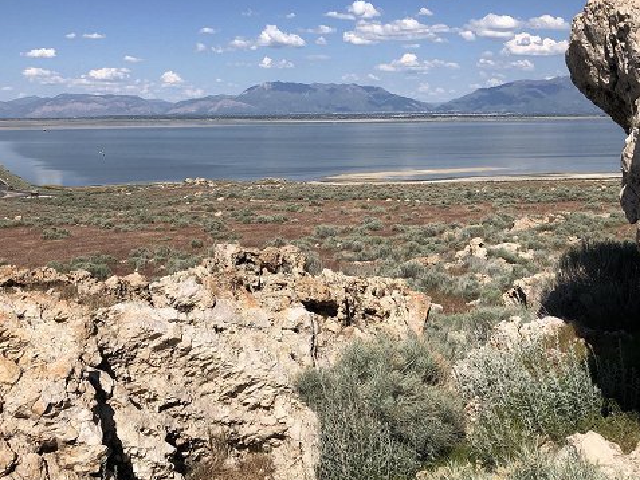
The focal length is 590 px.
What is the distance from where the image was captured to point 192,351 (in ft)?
21.3

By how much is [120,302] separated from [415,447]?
3.70m

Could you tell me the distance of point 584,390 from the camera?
6346 mm

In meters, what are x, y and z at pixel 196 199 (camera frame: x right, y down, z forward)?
(-10.65, -3.54, 51.74)

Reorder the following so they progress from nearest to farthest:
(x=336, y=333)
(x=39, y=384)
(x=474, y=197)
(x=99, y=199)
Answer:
(x=39, y=384) < (x=336, y=333) < (x=474, y=197) < (x=99, y=199)

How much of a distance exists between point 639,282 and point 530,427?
203 inches

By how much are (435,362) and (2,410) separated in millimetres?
4750

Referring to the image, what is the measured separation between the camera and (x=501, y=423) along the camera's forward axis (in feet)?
20.5

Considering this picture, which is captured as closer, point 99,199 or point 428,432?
point 428,432

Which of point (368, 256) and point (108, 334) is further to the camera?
point (368, 256)

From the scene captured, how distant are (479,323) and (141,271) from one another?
15496 millimetres

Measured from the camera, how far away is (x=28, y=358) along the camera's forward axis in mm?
5599

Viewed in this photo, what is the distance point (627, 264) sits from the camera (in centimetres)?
1086

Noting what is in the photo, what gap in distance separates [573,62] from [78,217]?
3796cm

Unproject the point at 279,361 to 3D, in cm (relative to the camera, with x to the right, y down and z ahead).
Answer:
(-46, 140, 691)

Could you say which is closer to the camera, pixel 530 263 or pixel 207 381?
pixel 207 381

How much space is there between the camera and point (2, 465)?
4.86 meters

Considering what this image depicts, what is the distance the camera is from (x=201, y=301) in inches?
281

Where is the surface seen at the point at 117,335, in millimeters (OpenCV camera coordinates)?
(-2149, 1019, 6405)

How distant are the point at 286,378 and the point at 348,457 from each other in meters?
1.25

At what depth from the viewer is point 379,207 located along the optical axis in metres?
41.7

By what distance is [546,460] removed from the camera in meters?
4.26

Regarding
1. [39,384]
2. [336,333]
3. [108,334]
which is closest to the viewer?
[39,384]
